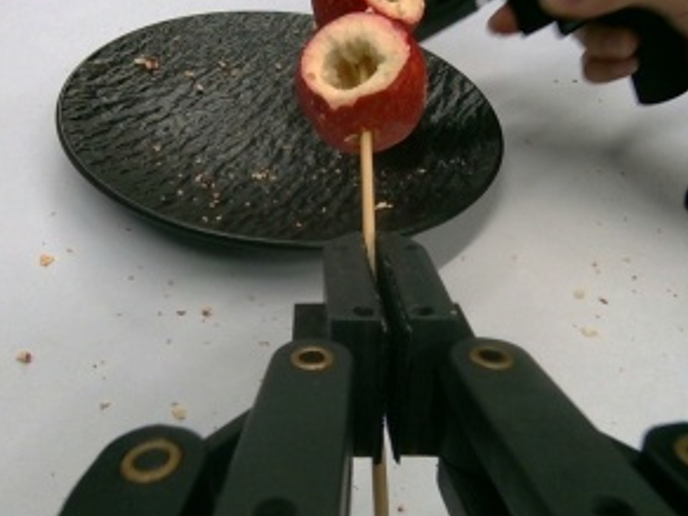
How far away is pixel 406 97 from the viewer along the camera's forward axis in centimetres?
10.4

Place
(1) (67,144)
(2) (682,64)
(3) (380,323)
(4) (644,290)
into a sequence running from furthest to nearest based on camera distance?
(2) (682,64), (4) (644,290), (1) (67,144), (3) (380,323)

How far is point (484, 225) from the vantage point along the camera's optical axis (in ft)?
0.769

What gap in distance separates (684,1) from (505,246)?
4.83 inches

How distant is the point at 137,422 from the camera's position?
0.148 m

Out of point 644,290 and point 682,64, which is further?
point 682,64

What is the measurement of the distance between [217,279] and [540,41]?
0.339 meters

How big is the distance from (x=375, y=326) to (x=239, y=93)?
0.222 m

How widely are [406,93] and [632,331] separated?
0.498 feet

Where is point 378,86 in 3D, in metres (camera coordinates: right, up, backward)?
(0.007, 0.034, -0.100)

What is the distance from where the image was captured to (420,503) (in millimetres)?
145

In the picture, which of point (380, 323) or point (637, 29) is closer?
point (380, 323)

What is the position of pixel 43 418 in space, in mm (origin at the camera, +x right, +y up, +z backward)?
(-88, -47, -145)

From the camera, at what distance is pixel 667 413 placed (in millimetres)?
178

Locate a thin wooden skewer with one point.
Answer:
(366, 206)

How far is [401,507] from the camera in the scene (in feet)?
0.472

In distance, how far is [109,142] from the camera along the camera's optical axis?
211 mm

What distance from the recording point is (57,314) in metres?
0.170
